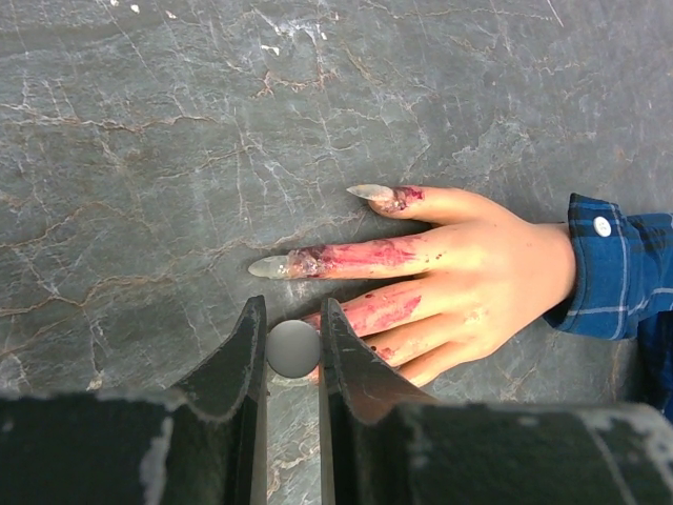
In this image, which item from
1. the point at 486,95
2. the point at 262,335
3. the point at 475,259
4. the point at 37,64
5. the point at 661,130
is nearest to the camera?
the point at 262,335

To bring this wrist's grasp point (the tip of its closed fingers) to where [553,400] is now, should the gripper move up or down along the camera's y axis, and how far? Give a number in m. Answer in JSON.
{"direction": "down", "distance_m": 0.084}

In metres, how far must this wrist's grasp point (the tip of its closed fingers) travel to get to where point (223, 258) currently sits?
0.04

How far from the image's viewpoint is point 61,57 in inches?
5.59

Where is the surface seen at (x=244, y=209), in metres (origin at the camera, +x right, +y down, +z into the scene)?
(-0.037, -0.017, 0.181)

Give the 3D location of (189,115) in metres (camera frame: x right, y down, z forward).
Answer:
(-0.056, -0.052, 0.169)

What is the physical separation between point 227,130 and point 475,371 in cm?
19.4

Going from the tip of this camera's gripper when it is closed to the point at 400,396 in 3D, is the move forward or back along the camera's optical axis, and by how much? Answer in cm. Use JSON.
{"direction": "back", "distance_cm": 7.2}

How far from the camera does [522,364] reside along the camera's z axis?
303mm

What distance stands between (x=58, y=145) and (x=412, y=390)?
132 mm

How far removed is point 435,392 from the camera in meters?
0.25

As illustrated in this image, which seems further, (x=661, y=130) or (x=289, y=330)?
(x=661, y=130)

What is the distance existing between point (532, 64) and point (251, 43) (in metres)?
0.25

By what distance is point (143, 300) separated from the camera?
152 mm

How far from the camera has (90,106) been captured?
14.7 cm

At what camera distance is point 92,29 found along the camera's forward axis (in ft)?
0.49

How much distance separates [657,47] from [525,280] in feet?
1.63

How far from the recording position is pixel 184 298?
0.530ft

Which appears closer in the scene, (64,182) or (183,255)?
(64,182)

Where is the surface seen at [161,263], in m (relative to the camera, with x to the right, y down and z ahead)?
(-0.062, 0.004, 0.157)

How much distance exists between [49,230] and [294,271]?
86 millimetres

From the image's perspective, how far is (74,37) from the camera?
0.476 ft

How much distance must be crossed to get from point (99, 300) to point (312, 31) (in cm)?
15.4

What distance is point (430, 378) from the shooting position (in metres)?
0.21

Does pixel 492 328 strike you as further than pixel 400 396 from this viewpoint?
Yes

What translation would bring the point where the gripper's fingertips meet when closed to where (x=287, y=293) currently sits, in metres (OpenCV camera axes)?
(-0.008, -0.002, 0.042)

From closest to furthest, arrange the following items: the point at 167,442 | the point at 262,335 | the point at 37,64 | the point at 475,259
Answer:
the point at 167,442, the point at 262,335, the point at 37,64, the point at 475,259
